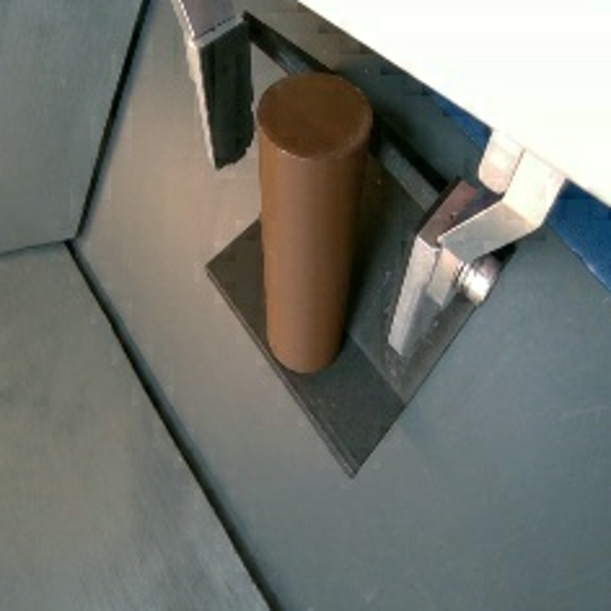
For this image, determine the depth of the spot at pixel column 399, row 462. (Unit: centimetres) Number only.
22.3

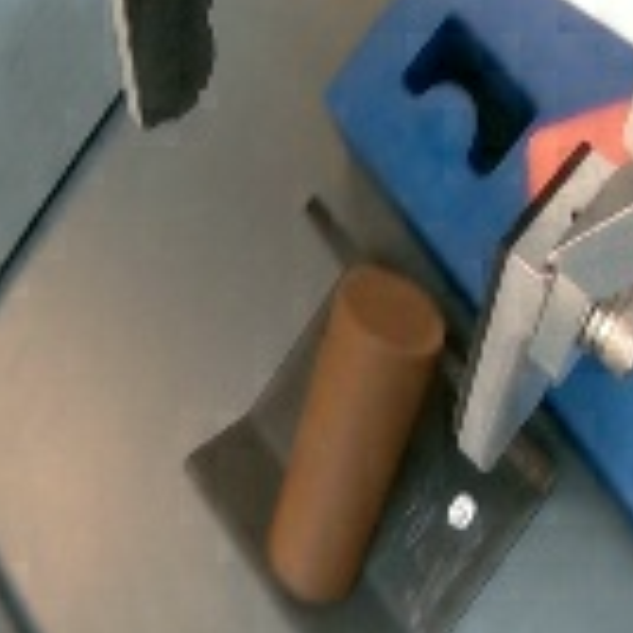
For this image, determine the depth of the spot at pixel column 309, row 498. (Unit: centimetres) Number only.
28.4

